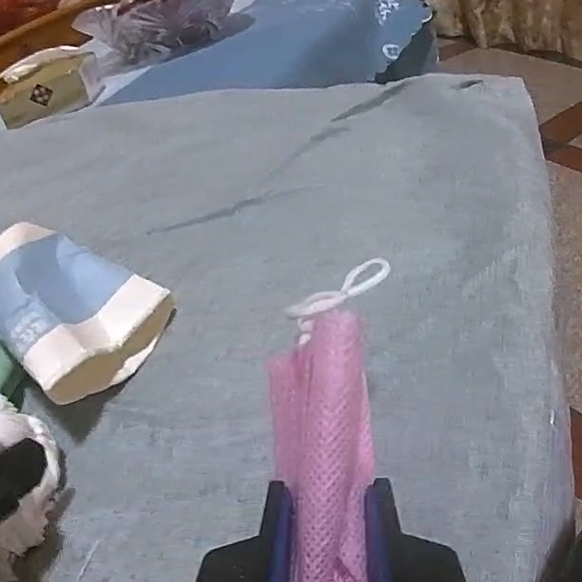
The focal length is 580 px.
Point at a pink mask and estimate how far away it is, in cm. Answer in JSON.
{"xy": [325, 460], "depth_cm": 13.6}
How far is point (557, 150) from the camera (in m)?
1.334
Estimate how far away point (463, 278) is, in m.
0.240
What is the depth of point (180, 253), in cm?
31.5
